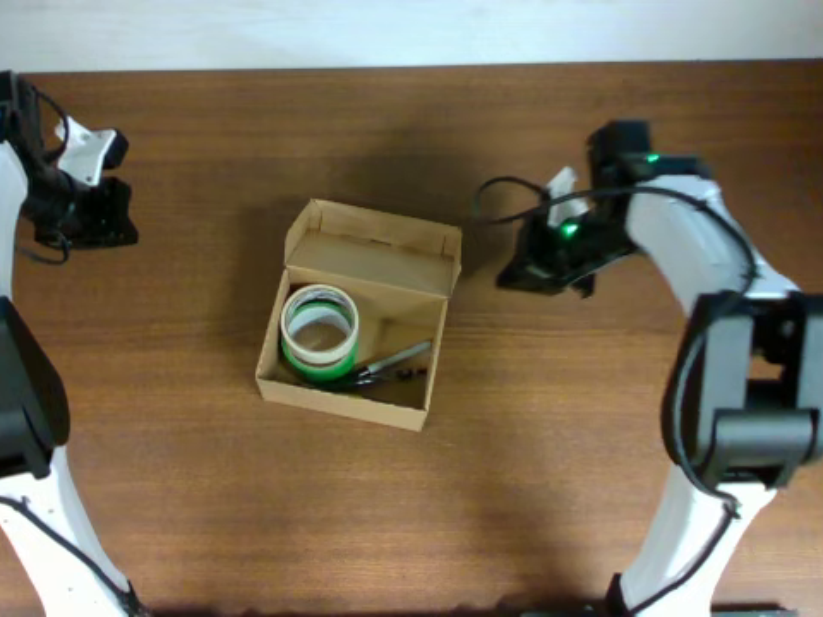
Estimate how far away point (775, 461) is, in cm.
52.8
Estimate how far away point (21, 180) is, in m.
0.644
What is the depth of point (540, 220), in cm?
84.2
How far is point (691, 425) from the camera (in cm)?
53.1
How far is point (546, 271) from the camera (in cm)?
82.9
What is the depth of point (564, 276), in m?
0.837
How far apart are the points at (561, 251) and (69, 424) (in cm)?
50.9
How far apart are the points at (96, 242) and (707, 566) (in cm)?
64.2
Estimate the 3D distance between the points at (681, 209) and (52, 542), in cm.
55.9
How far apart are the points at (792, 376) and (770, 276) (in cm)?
7.3
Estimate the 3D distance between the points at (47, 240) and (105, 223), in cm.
7.6
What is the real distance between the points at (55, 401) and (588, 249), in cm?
52.3
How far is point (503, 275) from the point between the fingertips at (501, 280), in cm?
1.0
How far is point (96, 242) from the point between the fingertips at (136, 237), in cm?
8.5
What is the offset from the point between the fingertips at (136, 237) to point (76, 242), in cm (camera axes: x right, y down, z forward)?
-3.8, 1.3, -9.0
